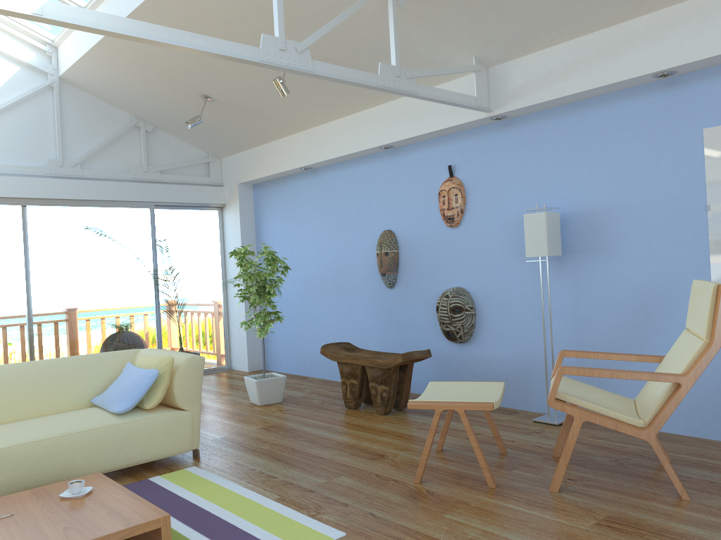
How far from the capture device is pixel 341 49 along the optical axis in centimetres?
476

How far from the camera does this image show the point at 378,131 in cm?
547

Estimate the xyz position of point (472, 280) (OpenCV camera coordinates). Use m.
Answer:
(0.90, 0.09, 5.01)

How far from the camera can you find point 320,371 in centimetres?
658

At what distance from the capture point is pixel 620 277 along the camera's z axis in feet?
13.4

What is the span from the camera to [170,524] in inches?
96.5

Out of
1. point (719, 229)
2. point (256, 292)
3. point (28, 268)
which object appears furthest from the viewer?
point (28, 268)

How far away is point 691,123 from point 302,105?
10.8 feet

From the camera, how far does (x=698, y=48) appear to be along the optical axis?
11.5 feet

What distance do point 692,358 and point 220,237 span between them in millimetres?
5739

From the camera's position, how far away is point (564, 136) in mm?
4360

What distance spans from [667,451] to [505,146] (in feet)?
7.83

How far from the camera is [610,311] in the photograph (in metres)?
4.16

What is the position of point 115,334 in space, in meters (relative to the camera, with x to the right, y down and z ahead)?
(-2.61, 0.69, 6.64)

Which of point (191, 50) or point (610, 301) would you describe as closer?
point (191, 50)

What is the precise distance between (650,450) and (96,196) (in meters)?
5.58

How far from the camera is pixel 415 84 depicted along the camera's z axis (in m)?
4.04

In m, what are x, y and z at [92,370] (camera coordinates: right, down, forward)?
(-1.77, 0.67, 4.12)

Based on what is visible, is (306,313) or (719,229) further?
(306,313)

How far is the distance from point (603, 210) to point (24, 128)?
5.41 m

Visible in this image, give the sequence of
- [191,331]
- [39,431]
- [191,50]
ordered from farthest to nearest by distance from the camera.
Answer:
[191,331]
[39,431]
[191,50]

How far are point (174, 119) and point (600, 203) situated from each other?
14.9 feet

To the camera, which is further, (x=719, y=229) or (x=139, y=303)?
(x=139, y=303)
